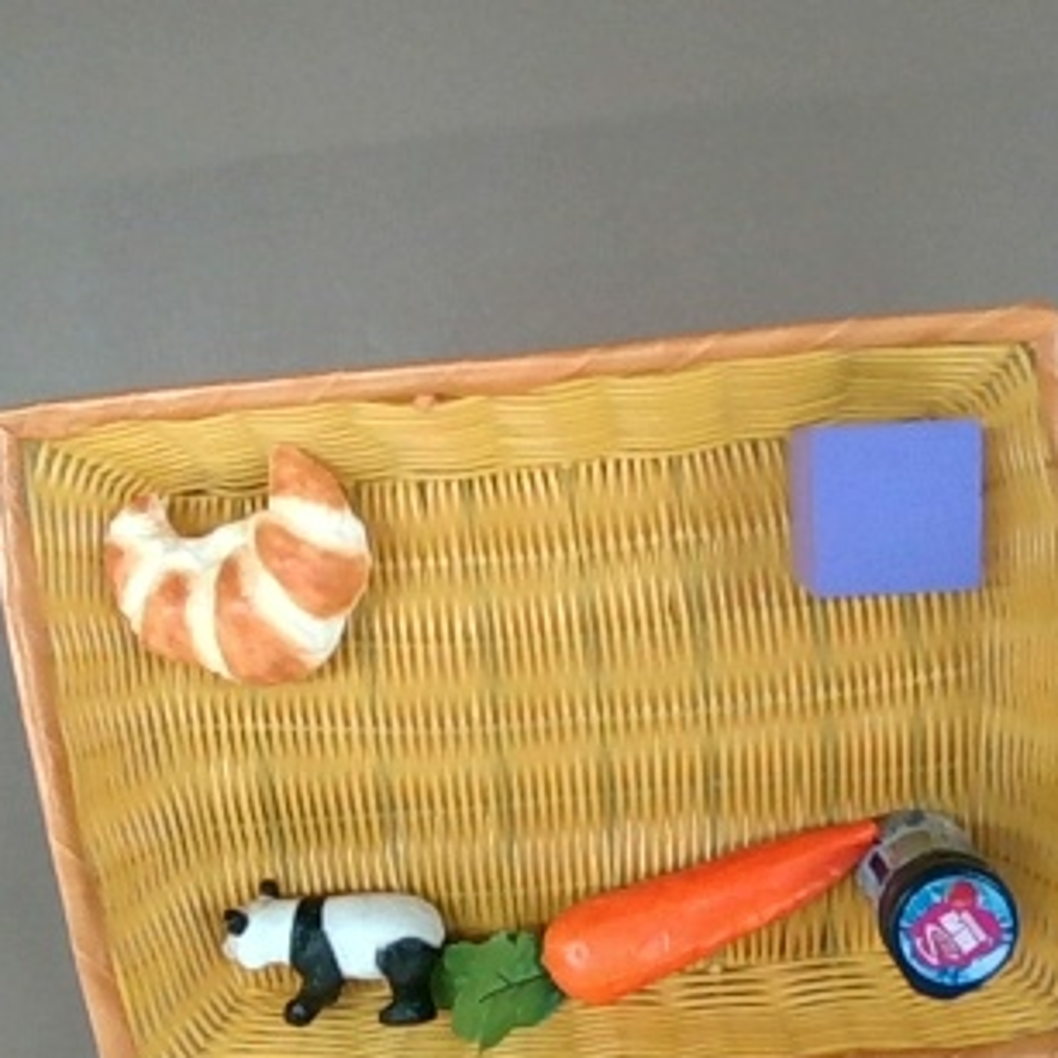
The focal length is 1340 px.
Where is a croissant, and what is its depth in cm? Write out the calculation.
Location: (249, 601)
Edge pixels: (128, 624), (362, 534)
Apparent size = √((362 - 128)² + (624 - 534)²) = 251 px
Real size ≈ 9.6 cm
Distance = focal length · real size / apparent size = 1340 · 9.6 / 251 = 51.3 cm
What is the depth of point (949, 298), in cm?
53.2
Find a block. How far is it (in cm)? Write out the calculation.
Location: (883, 491)
Edge pixels: (790, 508), (983, 508)
Apparent size = 983 - 790 = 193 px
Real size ≈ 6.9 cm
Distance = focal length · real size / apparent size = 1340 · 6.9 / 193 = 47.9 cm
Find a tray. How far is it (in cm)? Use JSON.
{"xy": [584, 694], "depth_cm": 54.9}
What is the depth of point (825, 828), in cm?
54.6
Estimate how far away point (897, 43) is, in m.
0.520
